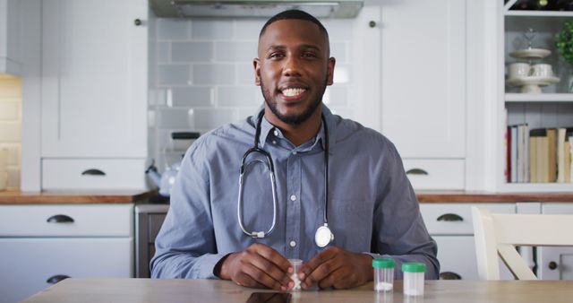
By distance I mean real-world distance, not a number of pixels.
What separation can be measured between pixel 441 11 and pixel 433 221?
103 cm

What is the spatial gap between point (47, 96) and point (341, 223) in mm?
1872

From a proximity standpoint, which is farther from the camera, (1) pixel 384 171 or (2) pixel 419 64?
(2) pixel 419 64

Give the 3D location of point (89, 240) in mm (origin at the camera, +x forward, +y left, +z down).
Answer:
(2453, 844, 381)

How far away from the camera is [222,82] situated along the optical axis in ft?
9.98

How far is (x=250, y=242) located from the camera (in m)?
1.42

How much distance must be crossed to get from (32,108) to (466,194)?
80.7 inches

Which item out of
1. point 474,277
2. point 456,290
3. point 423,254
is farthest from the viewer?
point 474,277

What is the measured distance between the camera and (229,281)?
45.6 inches

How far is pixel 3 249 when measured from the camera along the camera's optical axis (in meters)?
2.42

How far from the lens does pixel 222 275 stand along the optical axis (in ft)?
3.95

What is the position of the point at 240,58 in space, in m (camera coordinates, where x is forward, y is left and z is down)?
(3.04, 0.24, -0.49)

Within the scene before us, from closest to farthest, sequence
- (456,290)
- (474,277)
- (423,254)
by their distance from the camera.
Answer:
(456,290) < (423,254) < (474,277)

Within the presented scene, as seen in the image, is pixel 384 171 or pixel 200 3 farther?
pixel 200 3

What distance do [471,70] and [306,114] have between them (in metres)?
1.59

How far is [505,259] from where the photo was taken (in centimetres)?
129

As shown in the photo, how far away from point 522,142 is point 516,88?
38 centimetres

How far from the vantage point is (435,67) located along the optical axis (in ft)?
9.19

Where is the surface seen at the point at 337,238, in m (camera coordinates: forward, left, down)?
(1.44, -0.13, 0.22)

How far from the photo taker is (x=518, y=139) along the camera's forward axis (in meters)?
2.74

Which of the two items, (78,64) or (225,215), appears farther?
(78,64)

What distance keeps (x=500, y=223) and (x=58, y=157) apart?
7.00 ft

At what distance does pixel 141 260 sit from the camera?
2.47m
